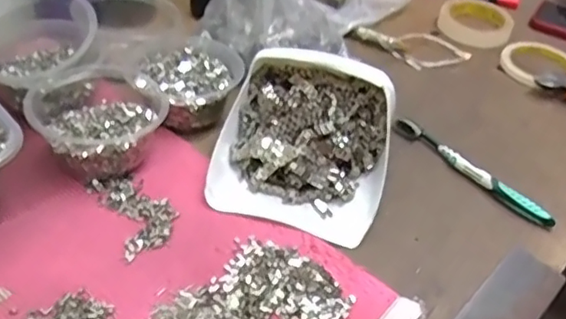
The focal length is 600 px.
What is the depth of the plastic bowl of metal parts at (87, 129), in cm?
55.5
